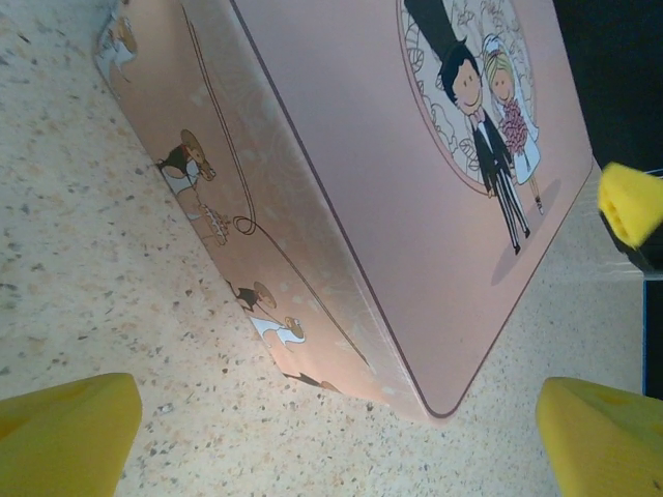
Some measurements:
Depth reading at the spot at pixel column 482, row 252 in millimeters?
163
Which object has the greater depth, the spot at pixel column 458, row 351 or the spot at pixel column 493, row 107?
spot at pixel column 493, row 107
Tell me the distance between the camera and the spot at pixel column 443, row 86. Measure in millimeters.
153
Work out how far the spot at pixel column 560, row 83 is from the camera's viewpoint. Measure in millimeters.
243
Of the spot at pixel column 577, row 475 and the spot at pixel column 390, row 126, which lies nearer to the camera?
spot at pixel column 577, row 475
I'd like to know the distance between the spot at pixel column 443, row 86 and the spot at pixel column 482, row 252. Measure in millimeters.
67
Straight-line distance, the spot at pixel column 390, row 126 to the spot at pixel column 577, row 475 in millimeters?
103
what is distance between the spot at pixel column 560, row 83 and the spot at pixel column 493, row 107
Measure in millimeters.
100
